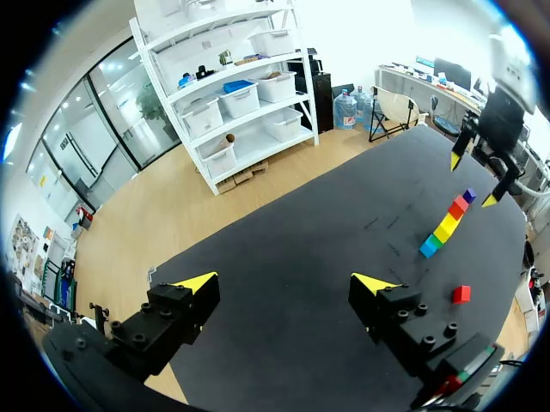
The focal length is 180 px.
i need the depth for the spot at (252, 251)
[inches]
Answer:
14.4in
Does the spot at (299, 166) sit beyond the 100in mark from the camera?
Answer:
nope
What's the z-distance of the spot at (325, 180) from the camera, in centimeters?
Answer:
45.1cm
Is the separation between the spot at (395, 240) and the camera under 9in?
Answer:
nope
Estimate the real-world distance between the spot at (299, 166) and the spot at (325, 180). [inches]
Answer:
48.3in
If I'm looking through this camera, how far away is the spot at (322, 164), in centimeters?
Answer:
159.7cm
